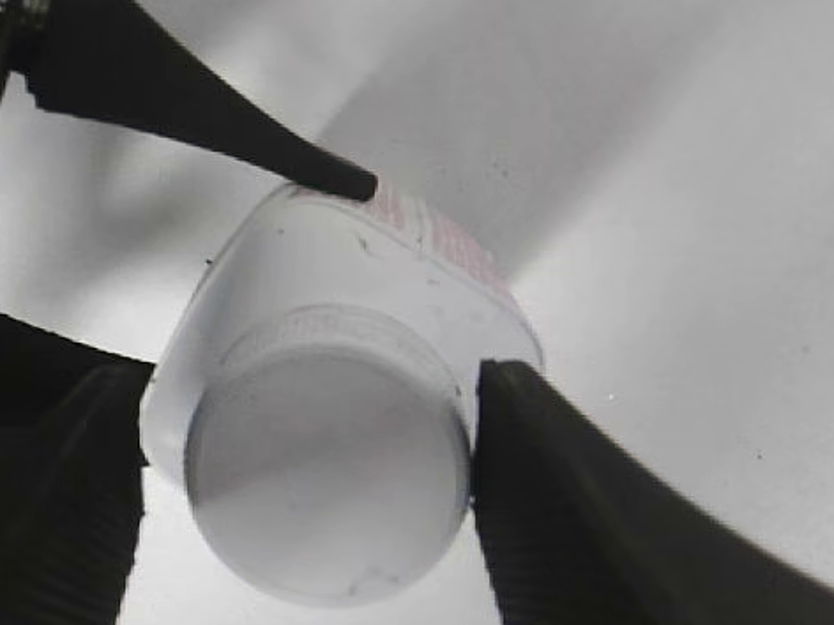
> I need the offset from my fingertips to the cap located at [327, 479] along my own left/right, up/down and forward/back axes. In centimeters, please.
0.2 cm to the right; 0.2 cm down; 0.8 cm back
